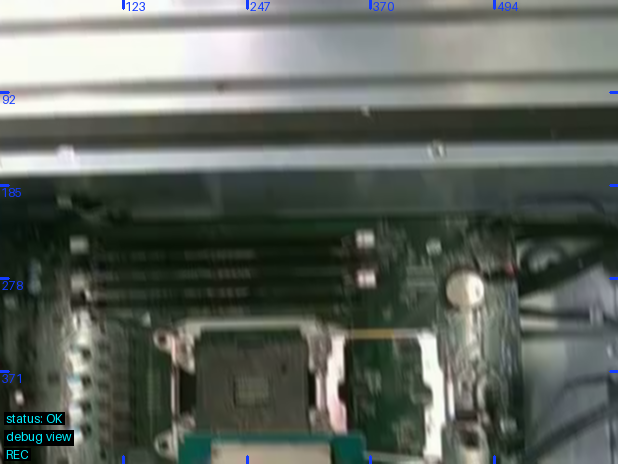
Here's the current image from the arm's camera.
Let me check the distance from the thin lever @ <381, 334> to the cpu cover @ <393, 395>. 3.3 cm.
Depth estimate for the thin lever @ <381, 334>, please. 34.4 cm.
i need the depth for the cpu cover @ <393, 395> 34.4 cm.
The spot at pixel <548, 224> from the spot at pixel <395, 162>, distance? 20.3 cm.
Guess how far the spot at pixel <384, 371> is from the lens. 34.5 cm.
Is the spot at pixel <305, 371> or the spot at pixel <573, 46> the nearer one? The spot at pixel <305, 371>.
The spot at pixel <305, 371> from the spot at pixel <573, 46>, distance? 24.5 cm.
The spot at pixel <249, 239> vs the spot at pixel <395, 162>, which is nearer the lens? The spot at pixel <395, 162>.
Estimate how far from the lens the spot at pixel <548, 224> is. 37.9 cm.
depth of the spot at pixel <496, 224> 36.0 cm.
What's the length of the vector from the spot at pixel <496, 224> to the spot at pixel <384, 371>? 9.8 cm.
